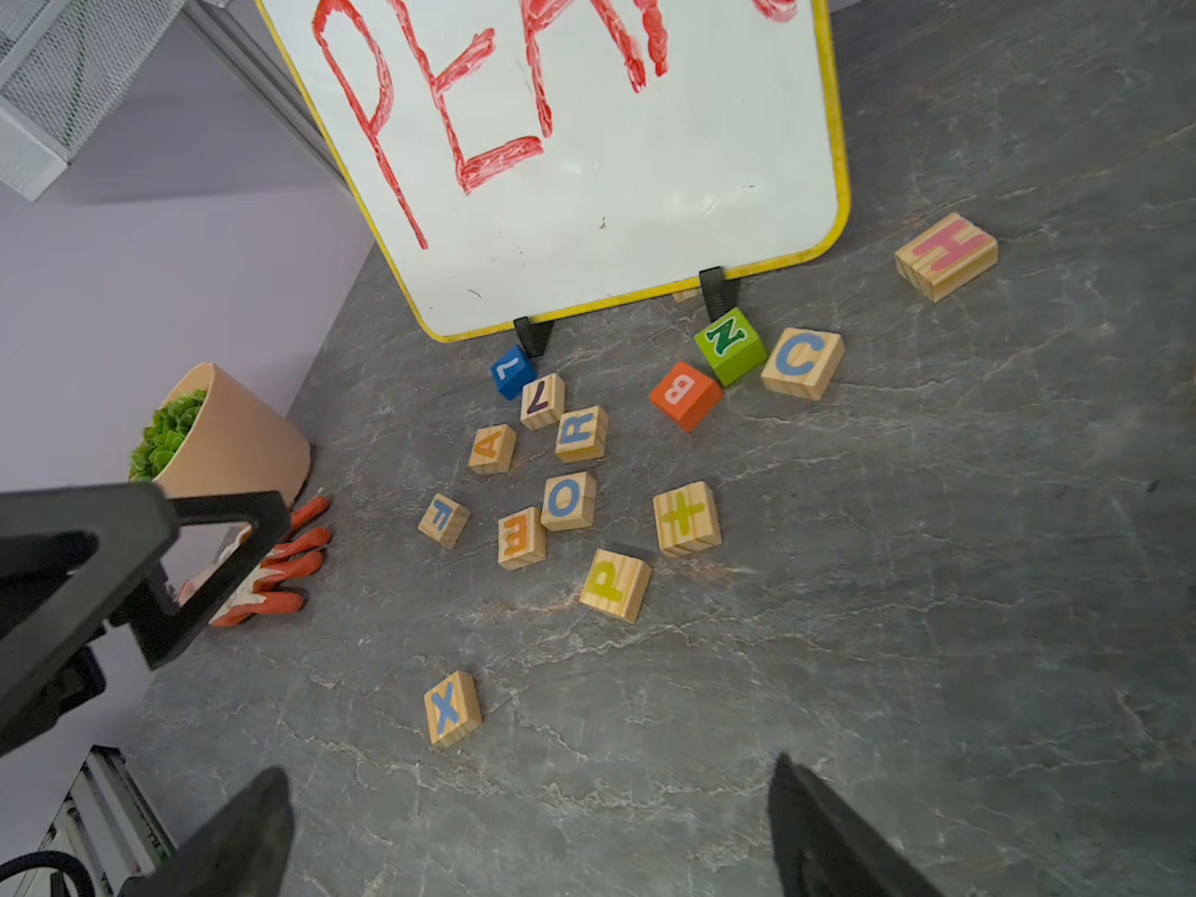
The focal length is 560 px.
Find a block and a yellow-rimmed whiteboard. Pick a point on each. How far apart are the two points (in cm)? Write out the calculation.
Block: at (952, 250), depth ≈ 26.3 cm
Yellow-rimmed whiteboard: at (577, 150), depth ≈ 34.0 cm
Offset across the image ≈ 19.1 cm
Depth offset = 34.0 - 26.3 = 7.7 cm
Total distance = sqrt(offset across the image^2 + depth offset^2) = sqrt(19.1^2 + 7.7^2) = 20.6 cm
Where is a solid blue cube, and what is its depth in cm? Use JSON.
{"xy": [510, 370], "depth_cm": 42.4}
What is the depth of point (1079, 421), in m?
0.220
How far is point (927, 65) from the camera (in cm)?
32.9
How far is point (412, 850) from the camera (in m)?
0.321
